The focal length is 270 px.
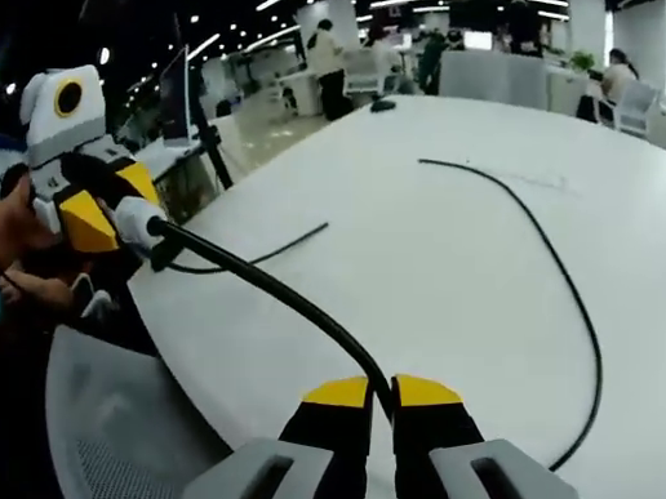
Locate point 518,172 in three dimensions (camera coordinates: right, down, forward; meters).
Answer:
(0.349, -0.150, 0.421)

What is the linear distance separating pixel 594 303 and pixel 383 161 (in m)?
0.476

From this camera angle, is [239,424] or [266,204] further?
[266,204]

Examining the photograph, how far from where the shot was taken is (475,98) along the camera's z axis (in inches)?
34.66

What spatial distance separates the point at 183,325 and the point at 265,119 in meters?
4.956

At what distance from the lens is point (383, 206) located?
0.432 m

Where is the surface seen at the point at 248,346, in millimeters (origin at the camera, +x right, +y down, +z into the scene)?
(-103, 113, 300)

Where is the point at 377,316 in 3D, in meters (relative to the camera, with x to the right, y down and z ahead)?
(0.047, 0.073, 0.288)

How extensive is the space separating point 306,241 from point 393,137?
421 mm

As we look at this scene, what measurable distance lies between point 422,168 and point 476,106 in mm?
548

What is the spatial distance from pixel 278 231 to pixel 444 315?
302 millimetres

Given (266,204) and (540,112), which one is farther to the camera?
(540,112)

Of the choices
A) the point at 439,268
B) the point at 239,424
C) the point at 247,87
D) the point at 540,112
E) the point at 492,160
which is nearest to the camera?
the point at 239,424

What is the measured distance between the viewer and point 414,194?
17.32 inches

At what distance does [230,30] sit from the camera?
4161 mm

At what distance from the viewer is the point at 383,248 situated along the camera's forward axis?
0.363m

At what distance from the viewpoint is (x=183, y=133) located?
1.810 feet

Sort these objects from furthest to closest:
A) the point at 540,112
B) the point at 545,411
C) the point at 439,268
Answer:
the point at 540,112, the point at 439,268, the point at 545,411

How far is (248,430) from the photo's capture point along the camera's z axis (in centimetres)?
22.2

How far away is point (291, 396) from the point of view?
24.2 cm

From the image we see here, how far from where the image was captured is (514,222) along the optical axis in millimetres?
331

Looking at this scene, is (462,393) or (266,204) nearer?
(462,393)

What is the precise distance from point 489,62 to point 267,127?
4.050m
